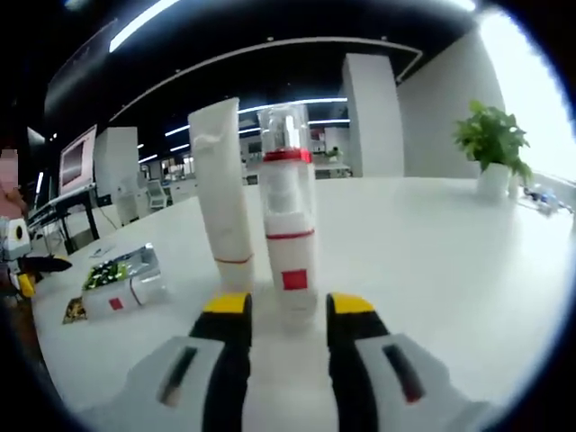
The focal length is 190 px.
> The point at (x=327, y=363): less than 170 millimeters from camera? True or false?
true
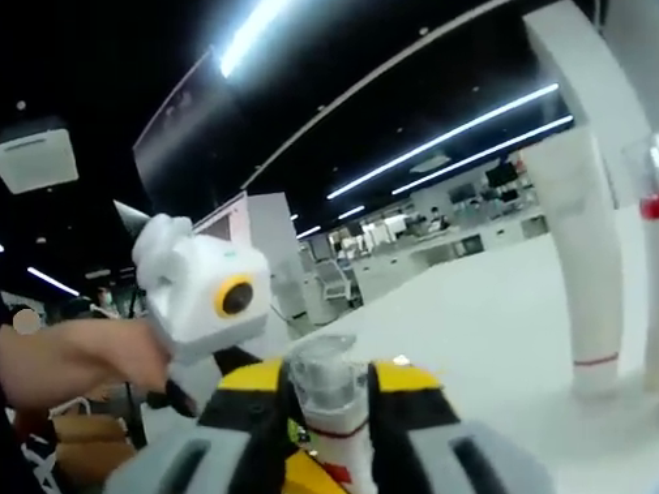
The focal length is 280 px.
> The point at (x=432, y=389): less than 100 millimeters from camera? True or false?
true
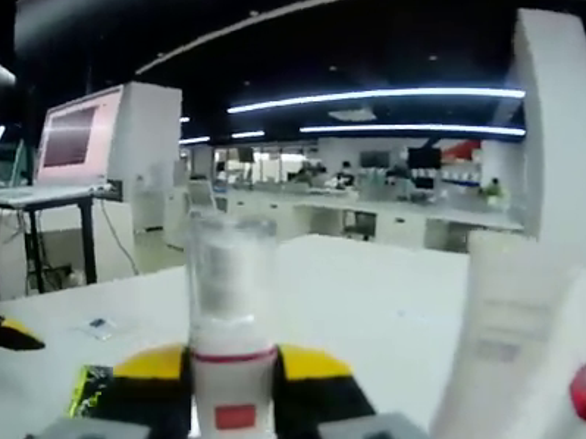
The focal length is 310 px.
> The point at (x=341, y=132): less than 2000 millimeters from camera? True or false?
false
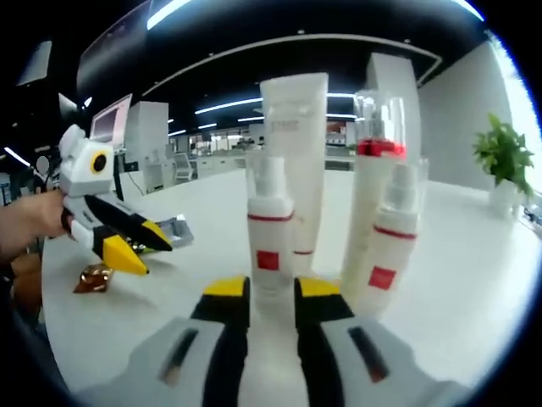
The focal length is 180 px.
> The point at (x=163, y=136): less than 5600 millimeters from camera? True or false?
true
